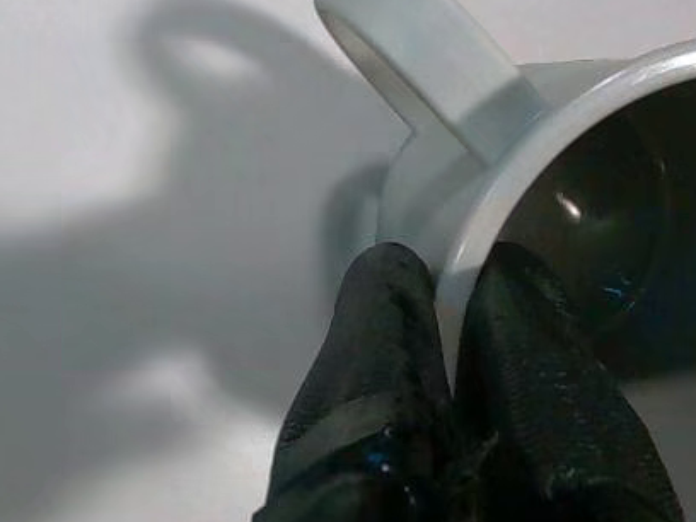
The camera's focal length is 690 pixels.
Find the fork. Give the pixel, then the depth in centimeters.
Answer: I can't spot any fork.
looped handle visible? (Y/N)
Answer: Y.
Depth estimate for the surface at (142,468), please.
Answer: The camera is 20.0 cm from the surface at (142,468).
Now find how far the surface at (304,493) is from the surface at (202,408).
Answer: Roughly 14.7 cm.
